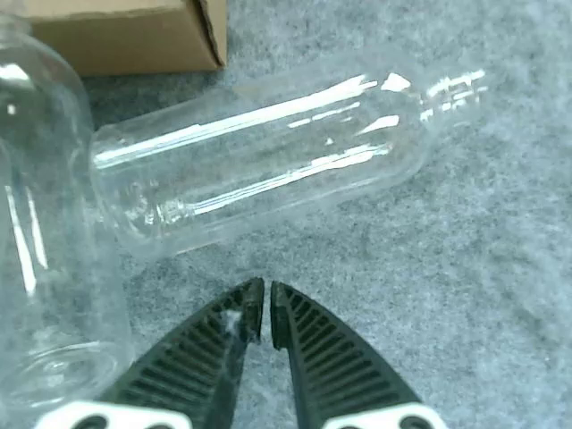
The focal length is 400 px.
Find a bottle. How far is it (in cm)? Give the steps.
Position in the image: (189, 174)
Edge pixels: (101, 202), (485, 79)
Size in pixels = sqrt((485 - 101)**2 + (202 - 79)**2) = 403 px
Real size ~ 14.2 cm
Depth = focal length * real size / size in pixels = 400 * 14.2 / 403 = 14.1 cm
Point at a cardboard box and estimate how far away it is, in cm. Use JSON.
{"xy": [104, 36], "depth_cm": 11.8}
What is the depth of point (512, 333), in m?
0.131
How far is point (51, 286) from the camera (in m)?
0.139
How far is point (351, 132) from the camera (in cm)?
14.2
